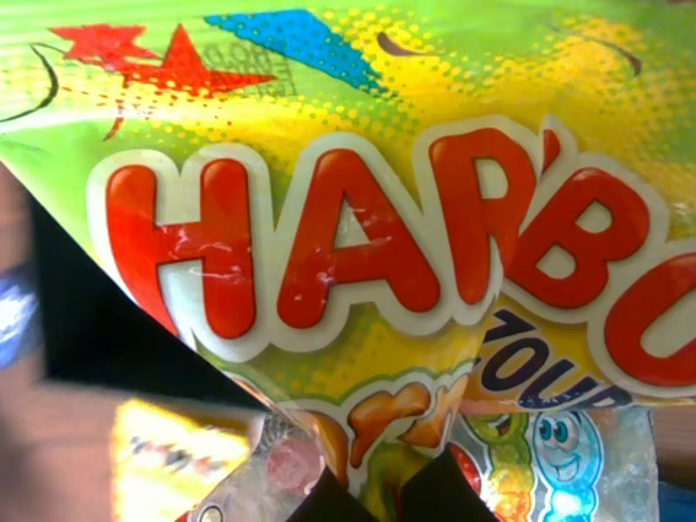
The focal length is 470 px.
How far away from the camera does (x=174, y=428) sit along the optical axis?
39.0 centimetres

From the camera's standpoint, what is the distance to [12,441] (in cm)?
45.2

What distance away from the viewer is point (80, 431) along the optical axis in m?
0.428

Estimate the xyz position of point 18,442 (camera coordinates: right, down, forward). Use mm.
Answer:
(-300, 166, 450)

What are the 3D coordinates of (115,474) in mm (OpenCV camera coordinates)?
(-203, 188, 427)

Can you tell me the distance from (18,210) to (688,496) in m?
0.537

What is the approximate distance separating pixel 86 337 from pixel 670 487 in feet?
1.376

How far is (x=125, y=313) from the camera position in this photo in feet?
1.236

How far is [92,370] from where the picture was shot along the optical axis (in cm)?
34.3

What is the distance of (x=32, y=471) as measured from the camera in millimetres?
453

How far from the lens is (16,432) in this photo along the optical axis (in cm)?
44.8

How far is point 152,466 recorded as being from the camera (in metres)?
0.389

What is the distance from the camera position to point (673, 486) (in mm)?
299

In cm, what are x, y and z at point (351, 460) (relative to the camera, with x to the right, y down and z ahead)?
(0.1, 2.9, 6.8)
